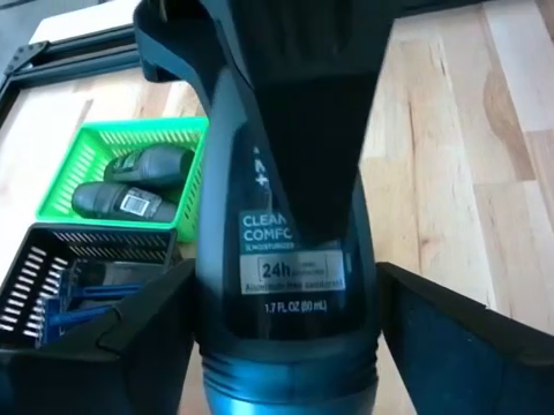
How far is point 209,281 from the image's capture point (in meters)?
0.090

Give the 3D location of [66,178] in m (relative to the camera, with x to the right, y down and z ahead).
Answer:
(-0.207, -0.029, 0.353)

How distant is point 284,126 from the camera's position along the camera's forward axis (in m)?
0.074

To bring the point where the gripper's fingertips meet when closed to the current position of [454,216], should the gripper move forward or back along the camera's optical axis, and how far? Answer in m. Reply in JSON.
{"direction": "forward", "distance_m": 0.188}

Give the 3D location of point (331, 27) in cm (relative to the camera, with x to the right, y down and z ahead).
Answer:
(1.0, -3.3, 6.9)

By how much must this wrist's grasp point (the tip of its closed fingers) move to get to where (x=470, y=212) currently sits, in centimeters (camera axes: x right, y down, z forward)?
(14.5, -1.6, 18.6)

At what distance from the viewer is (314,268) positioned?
8.7 centimetres

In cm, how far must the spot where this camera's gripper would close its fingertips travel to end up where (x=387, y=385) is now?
18.4

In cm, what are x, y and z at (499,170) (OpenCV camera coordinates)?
(17.6, -3.0, 30.8)

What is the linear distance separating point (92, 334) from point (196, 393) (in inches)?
9.62

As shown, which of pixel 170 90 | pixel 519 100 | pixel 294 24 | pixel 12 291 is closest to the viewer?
pixel 294 24

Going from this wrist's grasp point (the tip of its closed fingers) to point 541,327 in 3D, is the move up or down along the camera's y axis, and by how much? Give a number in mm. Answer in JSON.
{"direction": "down", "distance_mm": 57}

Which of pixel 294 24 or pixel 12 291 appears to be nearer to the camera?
pixel 294 24

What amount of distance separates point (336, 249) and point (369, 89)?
0.118 feet

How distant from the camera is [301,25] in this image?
68 mm

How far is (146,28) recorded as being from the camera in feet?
0.400

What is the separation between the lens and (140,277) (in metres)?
0.330

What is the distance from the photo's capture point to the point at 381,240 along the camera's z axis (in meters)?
0.301

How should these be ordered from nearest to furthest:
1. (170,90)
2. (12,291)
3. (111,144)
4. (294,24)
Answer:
(294,24) → (12,291) → (111,144) → (170,90)

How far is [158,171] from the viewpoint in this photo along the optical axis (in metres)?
0.340

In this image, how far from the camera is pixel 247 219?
0.293 ft

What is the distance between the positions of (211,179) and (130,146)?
1.068 ft

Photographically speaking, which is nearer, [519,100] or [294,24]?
[294,24]

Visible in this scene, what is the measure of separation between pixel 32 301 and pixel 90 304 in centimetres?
5.0

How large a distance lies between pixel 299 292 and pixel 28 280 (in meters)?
0.325

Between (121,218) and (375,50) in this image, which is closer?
(375,50)

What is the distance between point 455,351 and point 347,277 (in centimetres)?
2.6
